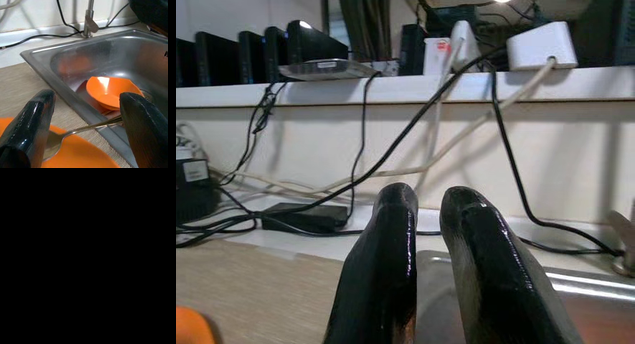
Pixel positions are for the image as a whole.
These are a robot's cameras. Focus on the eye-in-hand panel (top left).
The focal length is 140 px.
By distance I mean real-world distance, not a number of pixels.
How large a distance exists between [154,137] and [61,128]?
0.151 m

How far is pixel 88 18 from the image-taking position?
0.456m

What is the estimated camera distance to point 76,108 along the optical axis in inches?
8.95

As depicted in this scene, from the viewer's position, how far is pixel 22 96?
9.42 inches

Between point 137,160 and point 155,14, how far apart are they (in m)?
0.147

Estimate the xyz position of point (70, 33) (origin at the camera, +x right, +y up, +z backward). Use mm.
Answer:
(-53, 189, -529)

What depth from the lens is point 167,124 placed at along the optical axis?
0.218 ft

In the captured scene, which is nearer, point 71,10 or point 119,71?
point 71,10

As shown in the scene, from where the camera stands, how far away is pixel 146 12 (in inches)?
6.28

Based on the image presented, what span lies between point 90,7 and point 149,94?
1.374 feet

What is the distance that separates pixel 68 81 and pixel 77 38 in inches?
6.41

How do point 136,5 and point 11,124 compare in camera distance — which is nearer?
point 11,124

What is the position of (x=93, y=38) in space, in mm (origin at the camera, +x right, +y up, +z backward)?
(34, 166, -516)

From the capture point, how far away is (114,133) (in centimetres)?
19.7

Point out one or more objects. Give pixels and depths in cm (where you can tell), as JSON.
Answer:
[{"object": "orange bowl", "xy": [110, 91], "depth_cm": 55.1}, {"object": "spoon", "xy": [77, 131]}]

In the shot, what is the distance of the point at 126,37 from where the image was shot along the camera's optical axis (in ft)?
1.947

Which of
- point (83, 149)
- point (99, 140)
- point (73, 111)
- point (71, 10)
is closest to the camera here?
point (83, 149)

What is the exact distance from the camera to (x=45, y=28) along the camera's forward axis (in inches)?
18.33
